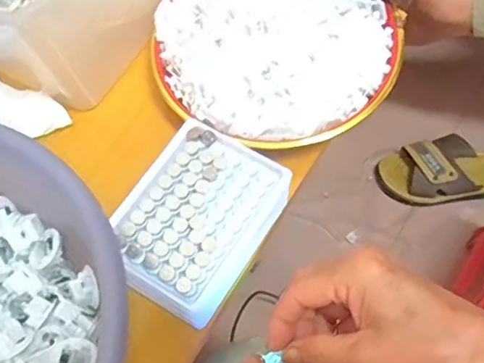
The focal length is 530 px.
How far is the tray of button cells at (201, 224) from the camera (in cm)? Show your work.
Endpoints: (241, 144), (145, 297)
True span ~ 14.0 cm
Span in the image = sqrt((241 - 145)**2 + (297 - 144)**2) = 181 px
Depth = focal length * true span / span in the image = 530 * 14.0 / 181 = 41.0 cm
